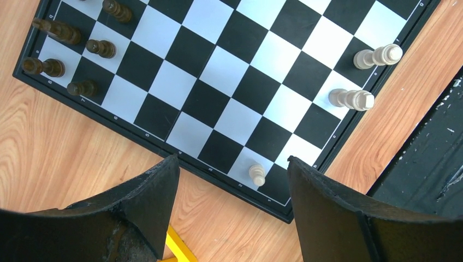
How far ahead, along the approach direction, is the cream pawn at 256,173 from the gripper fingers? 3.2 cm
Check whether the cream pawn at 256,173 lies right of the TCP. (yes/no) Yes
